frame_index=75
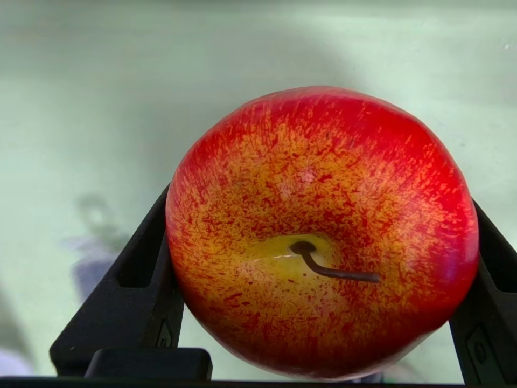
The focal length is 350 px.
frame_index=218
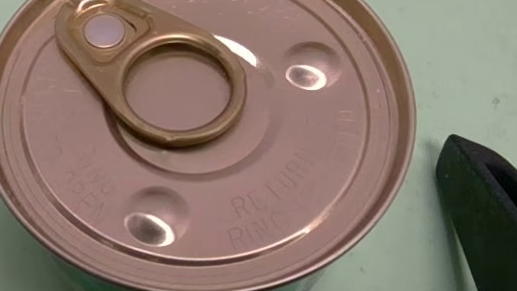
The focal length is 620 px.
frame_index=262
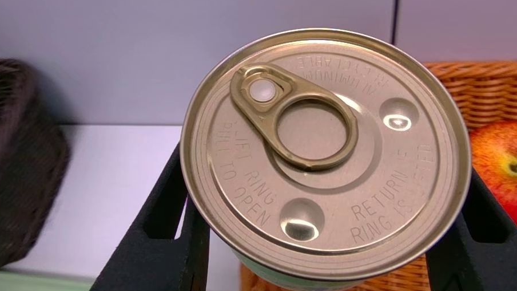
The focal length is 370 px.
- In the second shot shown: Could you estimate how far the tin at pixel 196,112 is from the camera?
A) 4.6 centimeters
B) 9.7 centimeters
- B
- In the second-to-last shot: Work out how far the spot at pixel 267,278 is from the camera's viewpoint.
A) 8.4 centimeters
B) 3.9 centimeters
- A
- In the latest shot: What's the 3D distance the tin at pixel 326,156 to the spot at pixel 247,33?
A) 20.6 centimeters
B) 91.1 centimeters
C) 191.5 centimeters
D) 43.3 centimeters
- A
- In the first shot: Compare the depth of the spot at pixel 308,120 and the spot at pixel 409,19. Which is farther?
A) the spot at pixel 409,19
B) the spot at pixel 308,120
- A
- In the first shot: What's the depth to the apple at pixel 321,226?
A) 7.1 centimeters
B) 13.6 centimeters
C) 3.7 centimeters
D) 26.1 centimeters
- A
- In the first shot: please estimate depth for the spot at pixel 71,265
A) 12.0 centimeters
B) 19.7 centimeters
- B
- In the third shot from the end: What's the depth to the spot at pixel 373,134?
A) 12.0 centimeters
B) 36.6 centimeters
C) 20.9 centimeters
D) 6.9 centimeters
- D
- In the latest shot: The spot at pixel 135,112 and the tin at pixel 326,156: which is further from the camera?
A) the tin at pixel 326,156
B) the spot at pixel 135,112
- B
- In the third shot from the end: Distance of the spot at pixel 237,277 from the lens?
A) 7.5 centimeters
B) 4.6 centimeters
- A
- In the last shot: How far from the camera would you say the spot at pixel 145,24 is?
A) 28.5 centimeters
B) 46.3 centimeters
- A
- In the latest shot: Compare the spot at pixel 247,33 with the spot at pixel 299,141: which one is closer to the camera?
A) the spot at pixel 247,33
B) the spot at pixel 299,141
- B
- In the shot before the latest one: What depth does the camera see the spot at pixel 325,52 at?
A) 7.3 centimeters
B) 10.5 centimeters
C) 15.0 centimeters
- B
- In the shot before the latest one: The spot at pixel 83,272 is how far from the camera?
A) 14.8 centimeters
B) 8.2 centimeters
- B
